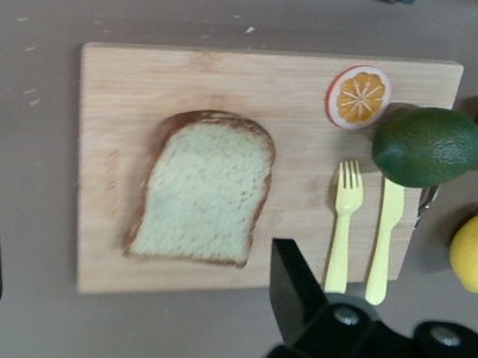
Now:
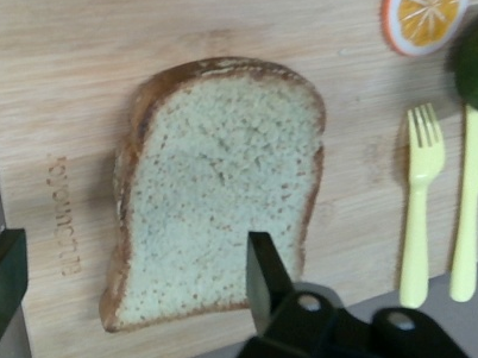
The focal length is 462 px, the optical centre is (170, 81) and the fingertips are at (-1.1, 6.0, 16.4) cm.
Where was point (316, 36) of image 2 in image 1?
[280, 106]
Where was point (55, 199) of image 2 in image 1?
[107, 173]
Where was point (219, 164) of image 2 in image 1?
[203, 172]
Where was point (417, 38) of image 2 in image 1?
[350, 118]
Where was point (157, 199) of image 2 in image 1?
[164, 185]
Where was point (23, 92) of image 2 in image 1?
[102, 112]
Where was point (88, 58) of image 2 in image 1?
[140, 100]
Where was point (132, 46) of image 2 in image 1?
[165, 97]
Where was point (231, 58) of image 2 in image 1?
[221, 113]
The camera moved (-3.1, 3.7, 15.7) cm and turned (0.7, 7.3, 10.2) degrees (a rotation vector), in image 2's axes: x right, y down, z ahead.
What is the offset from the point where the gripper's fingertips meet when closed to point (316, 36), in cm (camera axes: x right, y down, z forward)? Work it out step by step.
Match in image 1: (280, 106)
Lens distortion: small
Without the rotation = (280, 106) rotated by (-0.7, -7.3, -10.2) degrees = (223, 97)
Parallax in x = 223 - 316 = -93 px
Pixels from centre = 223 - 170 = 53 px
Depth = (focal length · move right - pixels from centre · move ahead) / parallax = (462 · (-3.1) - 53 · 15.7) / (-93) = (-1432.2 - 832.1) / (-93) = -2264.3 / (-93) = 24.3 cm
Right of the camera = (x - centre x) · depth / focal length = (316 - 170) · 24.3 / 462 = 7.7 cm
Down from the camera = (y - centre y) · depth / focal length = (36 - 81) · 24.3 / 462 = -2.4 cm
Offset = (right, down, depth) - fingertips = (7.7, -2.4, 24.3) - (-1.1, 6.0, 16.4) = (8.8, -8.4, 7.9) cm
Between the fingers? no
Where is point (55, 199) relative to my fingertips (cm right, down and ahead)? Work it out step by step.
Match in image 1: (107, 173)
Lens distortion: small
Without the rotation = (107, 173) rotated by (-0.7, -7.3, -10.2) degrees = (64, 196)
Parallax in x = 64 - 55 = 9 px, too small to triangulate
Depth ≈ 22.1 cm
Right of the camera = (x - centre x) · depth / focal length = (55 - 170) · 22.1 / 462 = -5.5 cm
Down from the camera = (y - centre y) · depth / focal length = (199 - 81) · 22.1 / 462 = 5.6 cm
Offset = (right, down, depth) - fingertips = (-5.5, 5.6, 22.1) - (-1.1, 6.0, 16.4) = (-4.4, -0.4, 5.7) cm
Between the fingers? no
